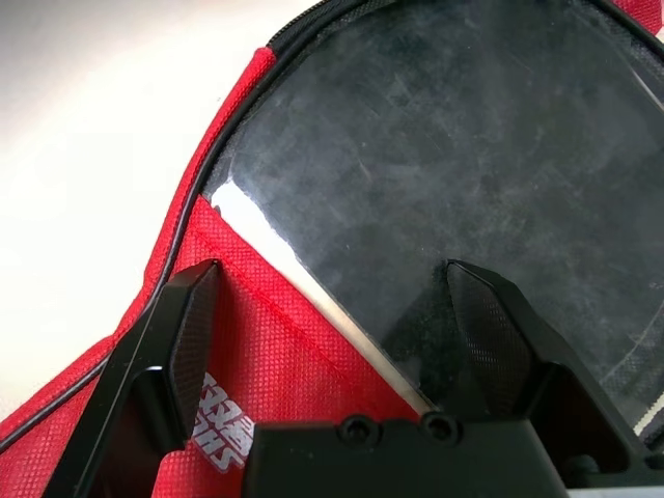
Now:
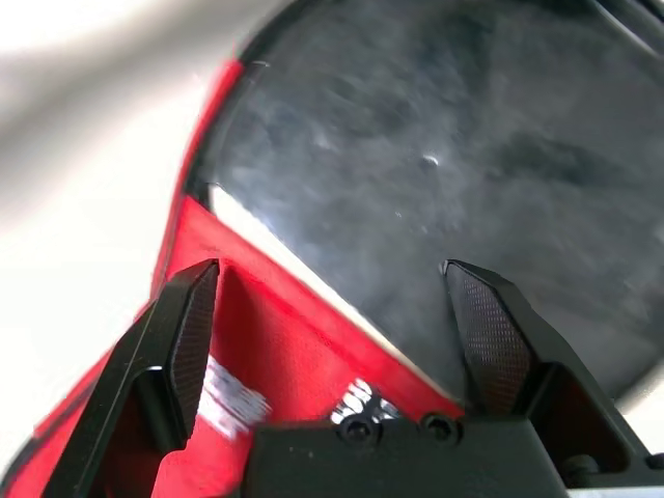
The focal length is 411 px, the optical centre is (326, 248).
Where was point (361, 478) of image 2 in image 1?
on the gripper
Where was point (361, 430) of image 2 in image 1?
on the gripper
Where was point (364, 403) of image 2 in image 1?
hidden
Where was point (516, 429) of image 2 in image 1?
on the gripper
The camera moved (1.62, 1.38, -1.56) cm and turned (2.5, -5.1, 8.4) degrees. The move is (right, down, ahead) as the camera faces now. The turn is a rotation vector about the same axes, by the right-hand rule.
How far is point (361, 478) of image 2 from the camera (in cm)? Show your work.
Same point in image 1: it moves with the camera, so can't triangulate
Estimated depth ≈ 5.8 cm
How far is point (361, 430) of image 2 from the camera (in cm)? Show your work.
Same point in image 1: it moves with the camera, so can't triangulate
Estimated depth ≈ 6.7 cm
